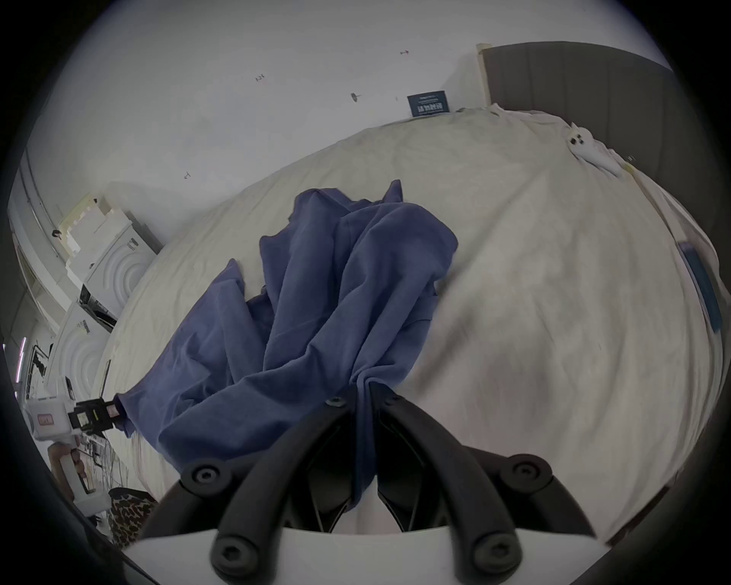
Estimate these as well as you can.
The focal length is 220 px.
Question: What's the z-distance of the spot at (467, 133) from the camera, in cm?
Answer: 39.5

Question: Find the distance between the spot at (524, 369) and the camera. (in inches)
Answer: 4.7

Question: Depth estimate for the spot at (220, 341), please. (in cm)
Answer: 22.4

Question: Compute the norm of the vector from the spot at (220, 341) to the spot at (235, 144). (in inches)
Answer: 41.9

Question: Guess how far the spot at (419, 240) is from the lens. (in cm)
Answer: 17.7

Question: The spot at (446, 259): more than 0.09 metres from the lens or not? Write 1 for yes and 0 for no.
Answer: 1

